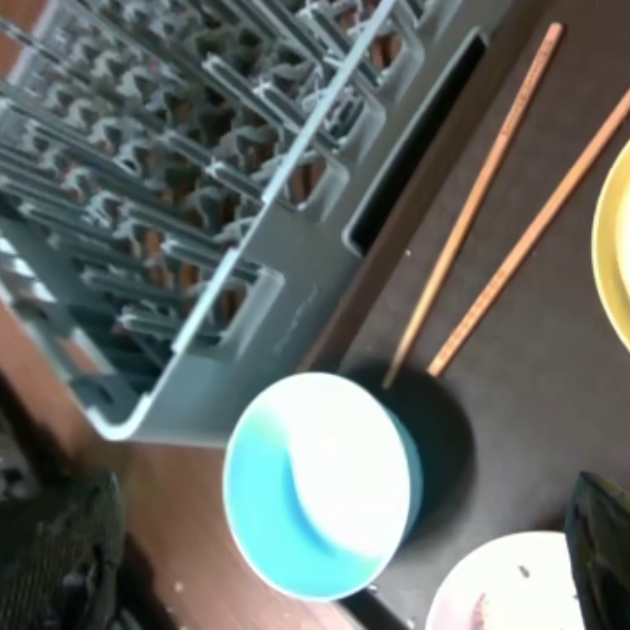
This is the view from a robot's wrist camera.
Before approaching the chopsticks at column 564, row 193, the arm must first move 12.3 centimeters right and 0.1 centimeters up.
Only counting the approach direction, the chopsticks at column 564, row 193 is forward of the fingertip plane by 24.1 centimeters.
